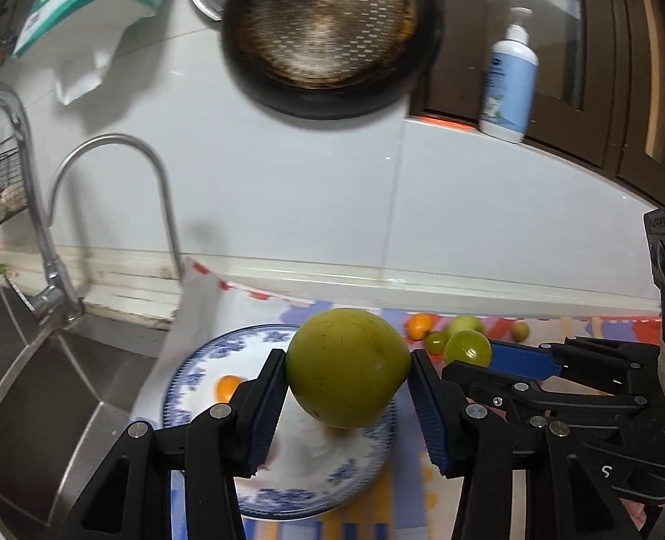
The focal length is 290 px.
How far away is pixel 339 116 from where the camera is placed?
0.273m

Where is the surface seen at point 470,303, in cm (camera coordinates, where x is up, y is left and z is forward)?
(-4.6, -18.9, 37.1)

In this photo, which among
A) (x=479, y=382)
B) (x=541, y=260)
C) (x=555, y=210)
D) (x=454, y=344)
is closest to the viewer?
(x=479, y=382)

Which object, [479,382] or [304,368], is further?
[479,382]

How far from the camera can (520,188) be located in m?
0.297

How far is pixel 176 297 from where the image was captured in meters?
0.388

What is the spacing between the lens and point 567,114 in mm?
287

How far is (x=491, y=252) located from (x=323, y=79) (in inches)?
11.46

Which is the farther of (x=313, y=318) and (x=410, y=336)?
(x=410, y=336)

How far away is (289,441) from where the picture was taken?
0.730 feet

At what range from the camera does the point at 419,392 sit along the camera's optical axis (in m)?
0.096

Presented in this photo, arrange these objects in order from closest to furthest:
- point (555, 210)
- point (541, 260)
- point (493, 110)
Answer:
point (493, 110) → point (555, 210) → point (541, 260)

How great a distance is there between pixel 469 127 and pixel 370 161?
0.138 metres

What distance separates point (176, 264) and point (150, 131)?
0.612 ft

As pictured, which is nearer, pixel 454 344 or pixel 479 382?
pixel 479 382

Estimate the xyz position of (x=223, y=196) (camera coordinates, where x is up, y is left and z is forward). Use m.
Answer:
(0.091, 0.133, 0.335)

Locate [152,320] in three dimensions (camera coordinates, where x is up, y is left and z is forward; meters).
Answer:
(-0.069, 0.256, 0.354)

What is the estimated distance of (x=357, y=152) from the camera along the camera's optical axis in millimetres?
300

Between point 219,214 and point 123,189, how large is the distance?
166 mm

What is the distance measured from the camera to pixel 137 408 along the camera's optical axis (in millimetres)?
228

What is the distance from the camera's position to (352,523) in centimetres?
16.0

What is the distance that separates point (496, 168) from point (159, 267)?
472 millimetres

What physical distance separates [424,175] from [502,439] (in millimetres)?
297
